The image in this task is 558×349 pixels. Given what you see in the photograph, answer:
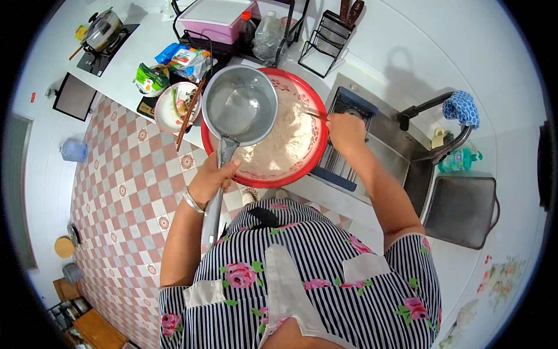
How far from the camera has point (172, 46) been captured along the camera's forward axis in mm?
467

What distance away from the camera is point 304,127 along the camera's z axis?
1.845 ft

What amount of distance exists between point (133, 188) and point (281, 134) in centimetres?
159.7

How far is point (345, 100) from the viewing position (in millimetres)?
689

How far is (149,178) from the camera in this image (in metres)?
1.31

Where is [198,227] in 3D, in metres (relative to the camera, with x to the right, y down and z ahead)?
(-0.154, 0.120, 0.301)

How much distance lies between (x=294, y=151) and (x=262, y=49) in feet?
1.22

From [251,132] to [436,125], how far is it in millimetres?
917

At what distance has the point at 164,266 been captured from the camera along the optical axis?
0.27m

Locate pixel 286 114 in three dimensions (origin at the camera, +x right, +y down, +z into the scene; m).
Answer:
(0.022, -0.164, 0.562)

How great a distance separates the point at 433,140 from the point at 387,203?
725mm

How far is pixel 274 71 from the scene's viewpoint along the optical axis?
1.664 feet

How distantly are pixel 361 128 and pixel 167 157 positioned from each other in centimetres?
151.5

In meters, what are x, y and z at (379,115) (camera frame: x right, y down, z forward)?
(0.432, -0.214, 0.666)

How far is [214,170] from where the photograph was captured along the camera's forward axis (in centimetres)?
30.9

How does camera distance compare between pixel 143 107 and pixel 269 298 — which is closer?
pixel 269 298

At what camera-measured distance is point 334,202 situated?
59.6 cm

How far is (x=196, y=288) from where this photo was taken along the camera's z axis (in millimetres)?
196

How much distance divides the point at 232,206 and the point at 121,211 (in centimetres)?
129.6
